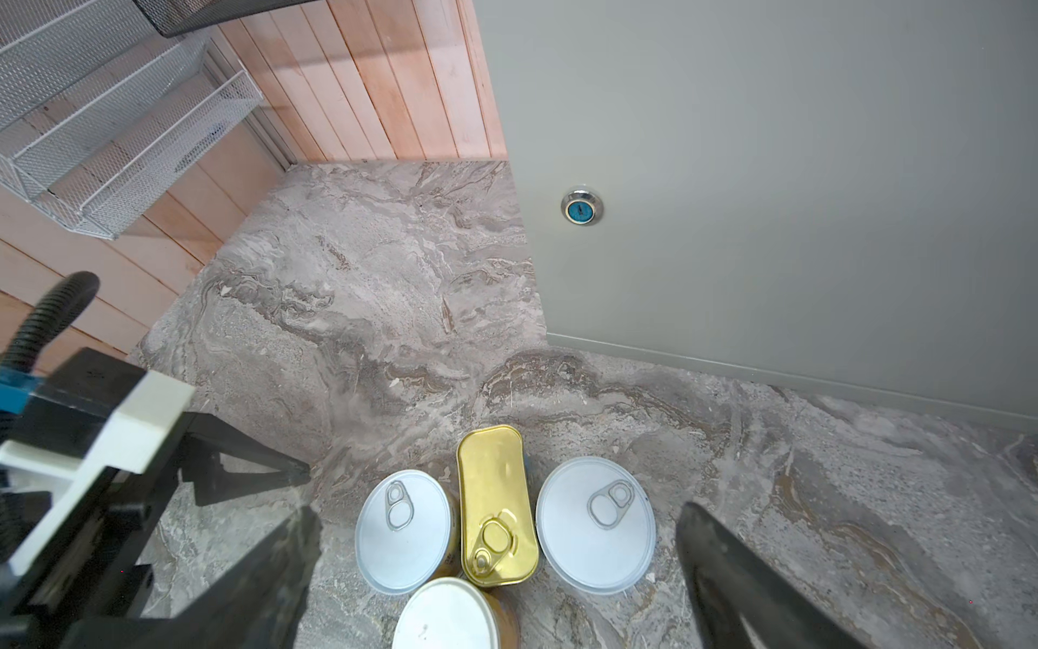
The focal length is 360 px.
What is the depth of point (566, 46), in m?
0.161
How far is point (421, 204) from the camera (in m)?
0.571
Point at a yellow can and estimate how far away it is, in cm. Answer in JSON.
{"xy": [499, 537], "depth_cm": 25.6}
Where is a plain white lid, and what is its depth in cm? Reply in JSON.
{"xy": [448, 616], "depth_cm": 21.6}
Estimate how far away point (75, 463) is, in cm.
14.9
